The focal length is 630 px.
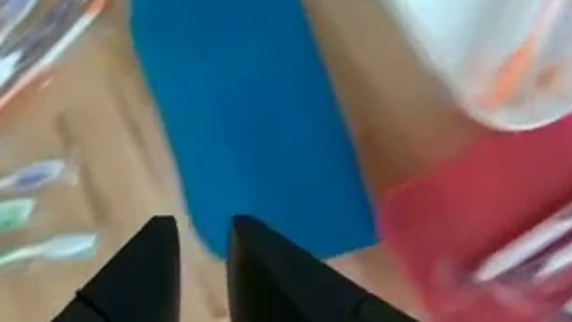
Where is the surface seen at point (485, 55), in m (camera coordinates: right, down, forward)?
(0.095, -0.052, 0.334)

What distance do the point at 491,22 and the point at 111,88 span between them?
0.709 feet

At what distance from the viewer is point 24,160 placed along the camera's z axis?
37.9 centimetres

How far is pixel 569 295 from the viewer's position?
35.9 cm

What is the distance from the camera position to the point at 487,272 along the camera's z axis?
1.196 feet

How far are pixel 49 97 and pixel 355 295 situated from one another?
0.342m

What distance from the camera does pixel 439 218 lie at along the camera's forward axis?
0.368 m

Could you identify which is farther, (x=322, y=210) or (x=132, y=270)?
(x=322, y=210)

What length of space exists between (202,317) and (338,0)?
0.200 metres

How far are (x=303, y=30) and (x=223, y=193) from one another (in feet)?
0.342

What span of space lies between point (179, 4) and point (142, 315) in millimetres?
326

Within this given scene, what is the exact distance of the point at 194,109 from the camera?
1.224ft

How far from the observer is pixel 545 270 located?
1.183 ft

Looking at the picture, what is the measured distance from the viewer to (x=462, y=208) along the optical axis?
36.8 cm

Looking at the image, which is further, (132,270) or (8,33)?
(8,33)

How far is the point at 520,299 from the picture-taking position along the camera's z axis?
36.3cm

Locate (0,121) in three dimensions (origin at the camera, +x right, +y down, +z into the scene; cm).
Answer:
(-18.0, -2.5, 37.7)

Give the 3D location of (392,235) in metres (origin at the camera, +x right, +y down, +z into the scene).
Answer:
(0.056, 0.041, 0.370)

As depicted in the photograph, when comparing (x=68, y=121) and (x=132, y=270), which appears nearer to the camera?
(x=132, y=270)

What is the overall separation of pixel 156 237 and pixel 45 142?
1.029 feet

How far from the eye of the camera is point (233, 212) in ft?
1.224
